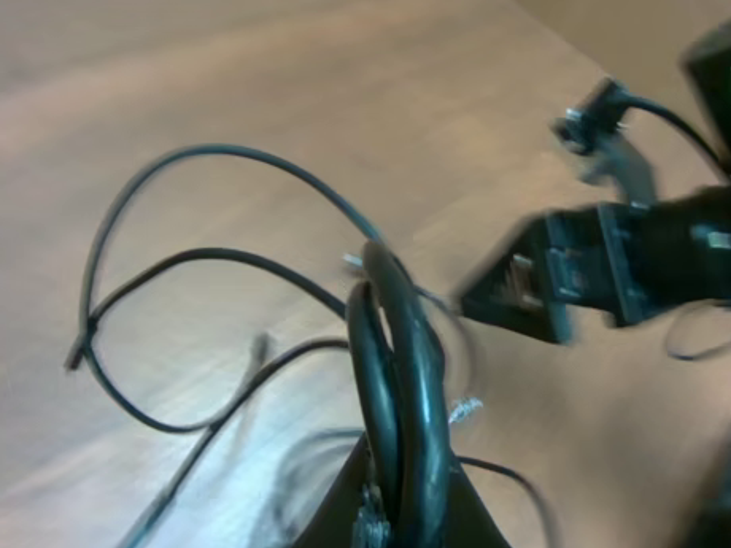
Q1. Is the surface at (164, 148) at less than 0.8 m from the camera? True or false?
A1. True.

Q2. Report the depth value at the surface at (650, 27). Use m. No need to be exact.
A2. 0.74 m.

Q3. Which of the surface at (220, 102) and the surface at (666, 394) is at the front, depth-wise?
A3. The surface at (666, 394).

